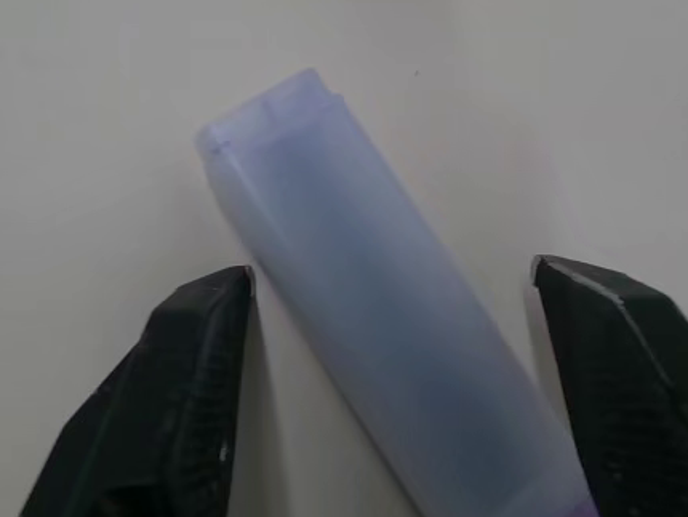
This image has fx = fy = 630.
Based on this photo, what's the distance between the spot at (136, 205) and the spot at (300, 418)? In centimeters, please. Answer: 4 centimeters
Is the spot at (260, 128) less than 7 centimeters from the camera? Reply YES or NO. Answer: NO
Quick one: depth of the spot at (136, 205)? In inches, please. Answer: It's about 4 inches away.
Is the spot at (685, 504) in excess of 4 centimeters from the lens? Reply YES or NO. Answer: YES
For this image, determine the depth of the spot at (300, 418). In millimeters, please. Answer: It's 97 millimeters away.
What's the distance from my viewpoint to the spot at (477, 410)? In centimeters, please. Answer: That's 9 centimeters.
